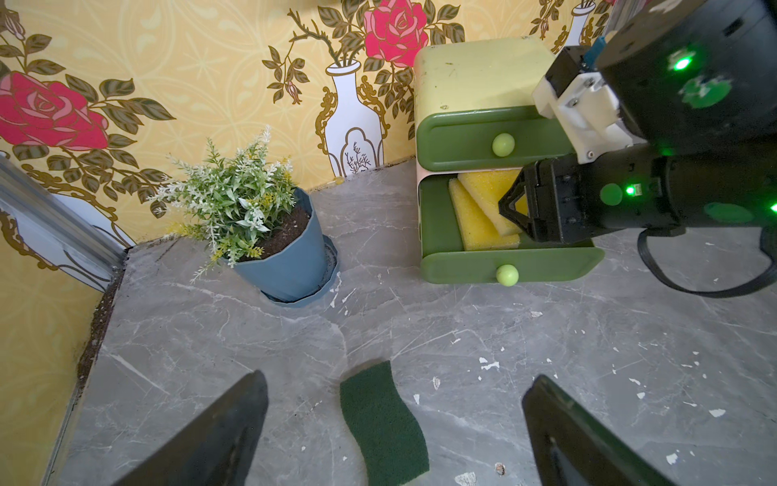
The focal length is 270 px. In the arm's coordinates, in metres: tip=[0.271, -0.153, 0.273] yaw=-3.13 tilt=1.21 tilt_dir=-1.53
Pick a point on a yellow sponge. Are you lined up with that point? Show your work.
Yellow sponge: pixel (481, 237)
Spot straight below the gripper: (410, 462)
Gap right in the picture ≈ 0.095 m
Gap up in the picture ≈ 0.186 m
Picture right, in the arm's axes = (cos(yaw), sin(yaw)) = (cos(-3.13), sin(-3.13)) = (-1.000, -0.012)
Picture up, in the arm's axes = (-sin(yaw), cos(yaw)) = (0.012, -1.000)
Move = gap right · picture right + gap up · picture up = 0.095 · (-1.000, -0.012) + 0.186 · (0.012, -1.000) = (-0.093, -0.187) m
Target = tip + move = (0.271, -0.153) + (-0.093, -0.187) = (0.178, -0.340) m
Length of the move = √((-0.093)² + (-0.187)²) = 0.209 m
Lined up (within 0.02 m)? 0.209 ≥ 0.02, so no
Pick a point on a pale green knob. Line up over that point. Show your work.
Pale green knob: pixel (503, 146)
Spot straight below the gripper: (410, 462)
Gap right in the picture ≈ 0.115 m
Gap up in the picture ≈ 0.232 m
Picture right, in the arm's axes = (cos(yaw), sin(yaw)) = (cos(-3.13), sin(-3.13)) = (-1.000, -0.012)
Picture up, in the arm's axes = (-sin(yaw), cos(yaw)) = (0.012, -1.000)
Move = gap right · picture right + gap up · picture up = 0.115 · (-1.000, -0.012) + 0.232 · (0.012, -1.000) = (-0.112, -0.233) m
Target = tip + move = (0.271, -0.153) + (-0.112, -0.233) = (0.159, -0.386) m
Length of the move = √((-0.112)² + (-0.233)²) = 0.259 m
Lined up already (within 0.02 m)? 0.259 ≥ 0.02, so no
